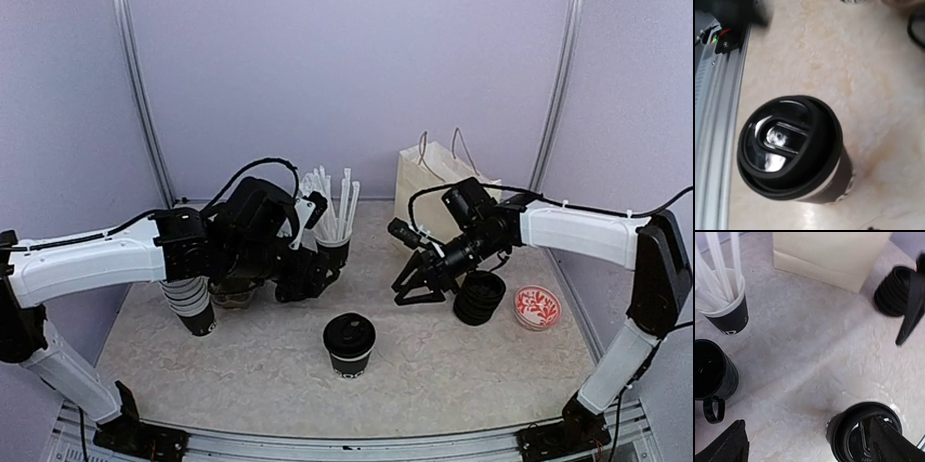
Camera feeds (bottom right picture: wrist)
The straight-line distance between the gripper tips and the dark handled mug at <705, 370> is 263 millimetres.
